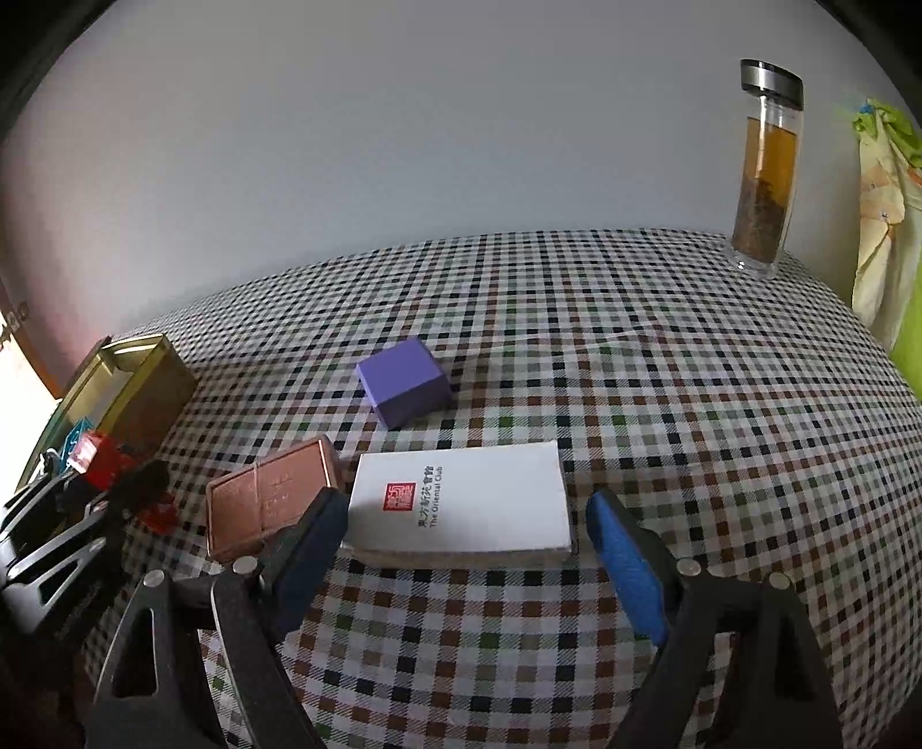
would the small purple cube at (404, 381) travel farther from the camera or closer to it on its way to the white cardboard box at (468, 505)? Answer in JSON.
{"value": "closer"}

I'm curious, is the small purple cube at (404, 381) wider than 2 centimetres? Answer in JSON.
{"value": true}

Relative to the small purple cube at (404, 381), is the white cardboard box at (468, 505) up or down in the image? Answer in JSON.
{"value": "down"}

